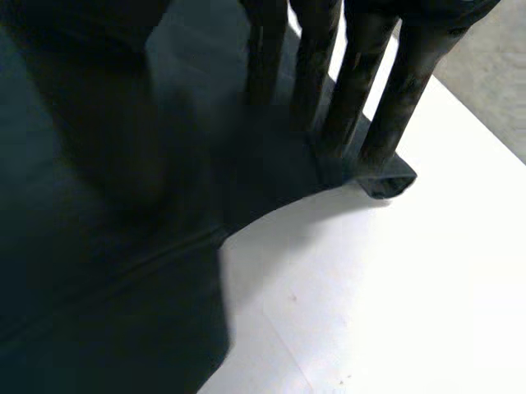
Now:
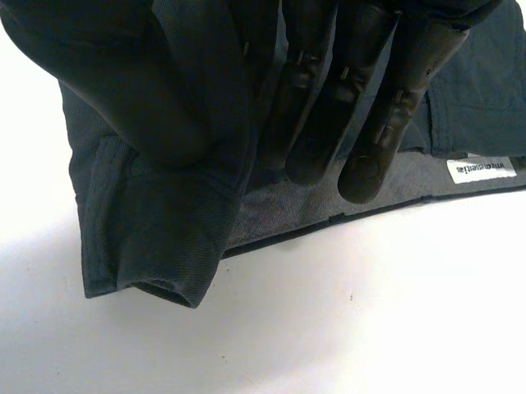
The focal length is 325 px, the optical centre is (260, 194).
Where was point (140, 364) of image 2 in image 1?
out of view
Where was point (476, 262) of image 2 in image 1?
[302, 380]
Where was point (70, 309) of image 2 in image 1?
out of view
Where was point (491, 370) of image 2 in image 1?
out of view
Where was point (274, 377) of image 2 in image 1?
out of view
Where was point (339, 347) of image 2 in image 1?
out of view
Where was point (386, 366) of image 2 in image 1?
out of view
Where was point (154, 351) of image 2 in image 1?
out of view
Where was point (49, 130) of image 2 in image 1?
out of view
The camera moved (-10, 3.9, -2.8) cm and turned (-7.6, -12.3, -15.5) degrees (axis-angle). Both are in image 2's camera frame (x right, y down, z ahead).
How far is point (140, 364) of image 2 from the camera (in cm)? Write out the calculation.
Match in image 1: out of view, so can't triangulate
Depth ~ 12.4 cm
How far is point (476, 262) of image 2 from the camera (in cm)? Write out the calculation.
Match in image 1: (302, 380)
Lens distortion: small
Corrected for the turn = (302, 380) rotated by (7.6, 12.3, 15.5) degrees = (325, 345)
Parallax in x = 325 - 476 = -151 px
Pixels from centre = 325 - 260 = 65 px
Depth = (focal length * move right - pixels from centre * move ahead) / parallax = (325 * (-10) - 65 * (-2.8)) / (-151) = (-3250 - (-182)) / (-151) = -3068 / (-151) = 20.3 cm
